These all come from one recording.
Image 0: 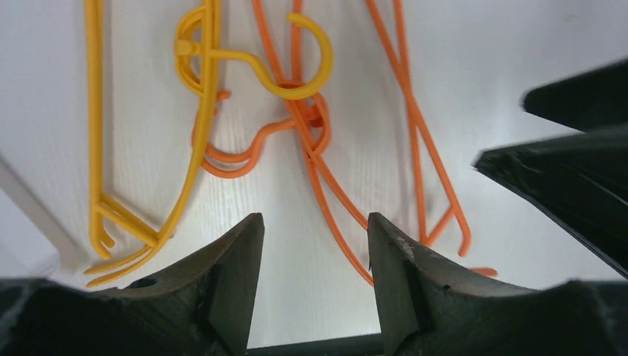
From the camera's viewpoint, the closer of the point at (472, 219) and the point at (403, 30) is the point at (403, 30).
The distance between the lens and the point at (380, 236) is 11.8 cm.
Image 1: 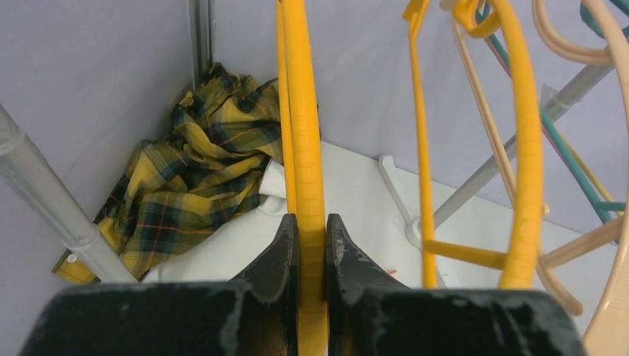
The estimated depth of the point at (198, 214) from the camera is 51.4 cm.
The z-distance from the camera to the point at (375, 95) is 61.9 cm.
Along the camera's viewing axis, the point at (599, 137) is 56.6 cm out.
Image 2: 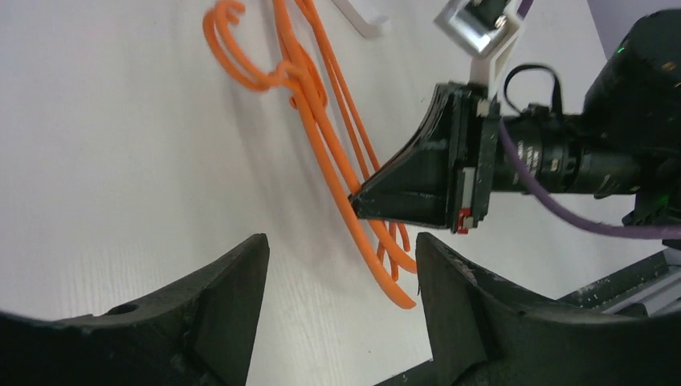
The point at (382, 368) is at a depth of 36.0 cm.
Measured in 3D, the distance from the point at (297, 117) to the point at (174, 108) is 12.0 cm.
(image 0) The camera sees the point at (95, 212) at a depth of 25.4 cm.
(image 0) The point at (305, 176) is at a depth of 29.3 cm.
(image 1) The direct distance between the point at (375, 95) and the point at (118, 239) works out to 50.2 cm.
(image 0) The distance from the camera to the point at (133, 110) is 26.2 cm.
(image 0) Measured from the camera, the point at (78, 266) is 28.0 cm away.
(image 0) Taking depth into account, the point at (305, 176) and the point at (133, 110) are 15.4 cm apart.
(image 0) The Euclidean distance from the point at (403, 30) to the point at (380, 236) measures 22.4 cm.
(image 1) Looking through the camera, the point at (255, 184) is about 58.4 cm away.
